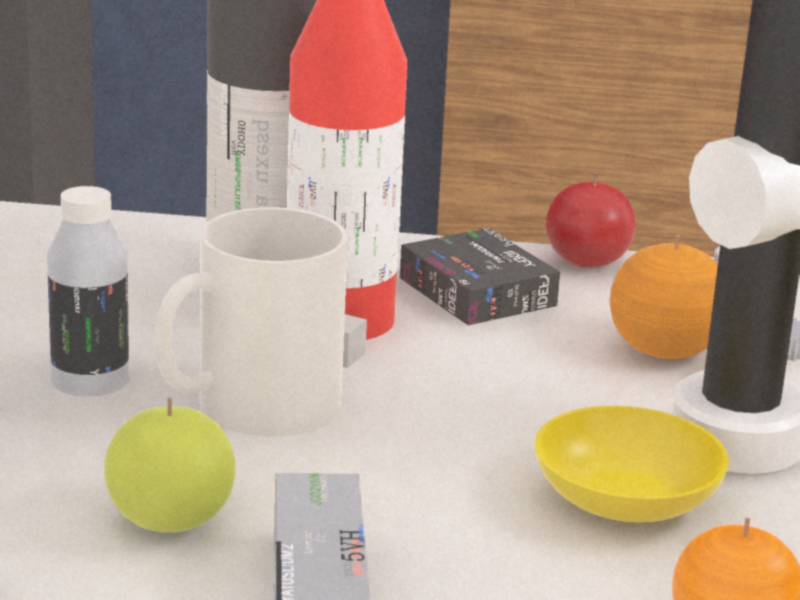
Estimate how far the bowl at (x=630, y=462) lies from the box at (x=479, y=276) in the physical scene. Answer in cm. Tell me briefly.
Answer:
Just about 23.6 centimetres.
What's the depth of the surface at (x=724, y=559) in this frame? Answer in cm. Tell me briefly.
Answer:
91.1 centimetres.
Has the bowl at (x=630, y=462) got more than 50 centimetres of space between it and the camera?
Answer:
yes
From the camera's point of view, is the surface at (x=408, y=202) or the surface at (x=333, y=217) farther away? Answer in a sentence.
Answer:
The surface at (x=408, y=202), it's more distant.
